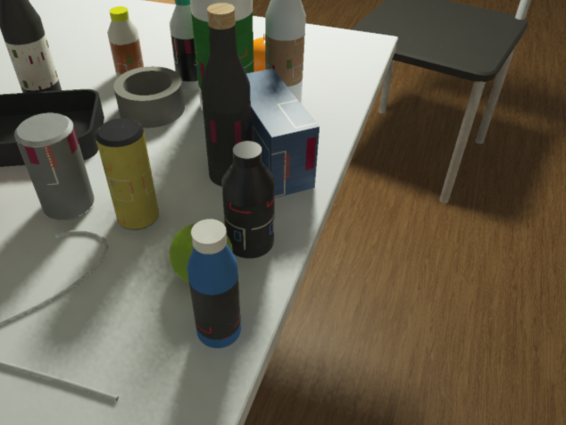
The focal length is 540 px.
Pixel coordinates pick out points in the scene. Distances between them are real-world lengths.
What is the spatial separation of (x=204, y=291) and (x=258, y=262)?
0.15 metres

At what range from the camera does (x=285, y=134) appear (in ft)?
2.14

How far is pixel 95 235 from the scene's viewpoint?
0.65m

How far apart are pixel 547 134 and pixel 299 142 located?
1.70 meters

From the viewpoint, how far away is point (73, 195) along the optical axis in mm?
654

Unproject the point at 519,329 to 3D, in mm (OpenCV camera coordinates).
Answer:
(604, 299, 1421)

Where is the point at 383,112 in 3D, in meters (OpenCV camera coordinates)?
(0.390, -0.388, 2.148)

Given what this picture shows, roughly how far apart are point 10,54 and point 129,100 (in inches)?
7.56

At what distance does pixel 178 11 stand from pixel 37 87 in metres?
0.25

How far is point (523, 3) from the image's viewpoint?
1.67m

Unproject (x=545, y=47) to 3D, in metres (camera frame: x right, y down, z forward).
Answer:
(1.199, -0.755, 2.571)

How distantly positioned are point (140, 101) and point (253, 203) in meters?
0.32

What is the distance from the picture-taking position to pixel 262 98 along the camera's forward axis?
0.71 m

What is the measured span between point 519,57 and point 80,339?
8.088ft

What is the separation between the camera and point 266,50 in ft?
2.70

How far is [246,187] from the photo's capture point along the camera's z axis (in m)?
0.57

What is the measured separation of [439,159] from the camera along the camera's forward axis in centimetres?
194.0

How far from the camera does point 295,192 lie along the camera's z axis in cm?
72.3
